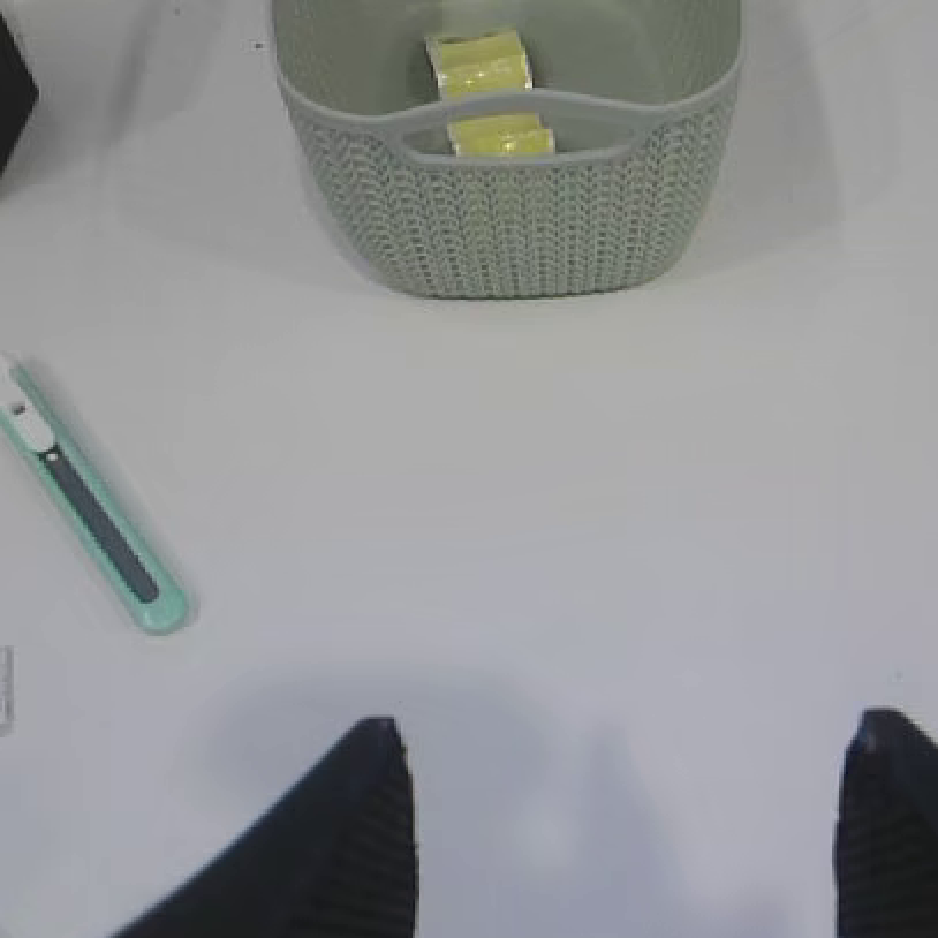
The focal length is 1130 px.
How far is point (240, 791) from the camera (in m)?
0.32
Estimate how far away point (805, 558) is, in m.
0.36
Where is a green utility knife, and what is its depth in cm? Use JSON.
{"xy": [148, 588], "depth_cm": 34.5}
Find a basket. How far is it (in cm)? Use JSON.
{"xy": [634, 74], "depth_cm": 49.2}
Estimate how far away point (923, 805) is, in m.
0.09
